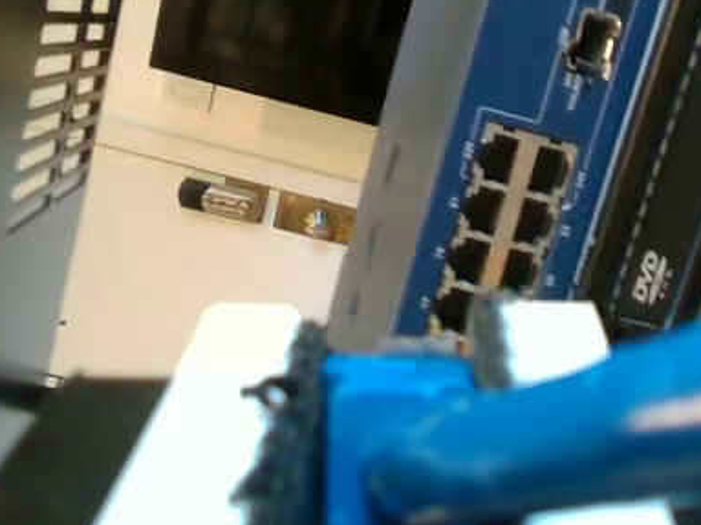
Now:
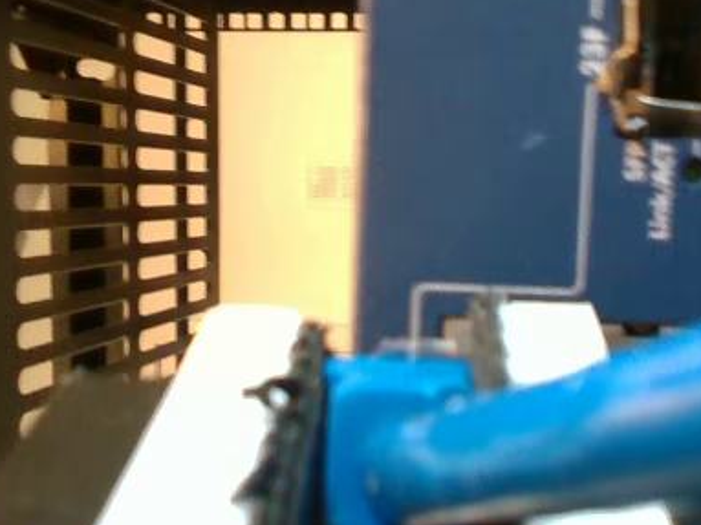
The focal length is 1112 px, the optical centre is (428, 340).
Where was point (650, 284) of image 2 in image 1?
[563, 126]
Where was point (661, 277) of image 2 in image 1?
[567, 124]
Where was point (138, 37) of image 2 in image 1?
out of view
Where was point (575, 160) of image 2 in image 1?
[548, 74]
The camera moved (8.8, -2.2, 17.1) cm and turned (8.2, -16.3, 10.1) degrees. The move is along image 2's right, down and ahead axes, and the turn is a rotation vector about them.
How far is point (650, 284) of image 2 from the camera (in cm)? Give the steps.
In image 1: (563, 126)
Lens distortion: small
With the camera's turn undone = (563, 126) rotated by (-8.2, 16.3, -10.1) degrees = (869, 228)
Parallax in x = 869 - 650 = 219 px
Pixels from centre = 869 - 428 = 441 px
Depth = (focal length * move right - pixels from centre * move ahead) / parallax = (1112 * 8.8 - 441 * 17.1) / 219 = (9785.6 - 7541.1) / 219 = 2244.5 / 219 = 10.2 cm
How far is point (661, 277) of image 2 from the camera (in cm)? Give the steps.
In image 1: (567, 124)
Lens distortion: small
With the camera's turn undone = (567, 124) rotated by (-8.2, 16.3, -10.1) degrees = (873, 225)
Parallax in x = 873 - 661 = 212 px
Pixels from centre = 873 - 428 = 445 px
Depth = (focal length * move right - pixels from centre * move ahead) / parallax = (1112 * 8.8 - 445 * 17.1) / 212 = (9785.6 - 7609.5) / 212 = 2176.1 / 212 = 10.3 cm
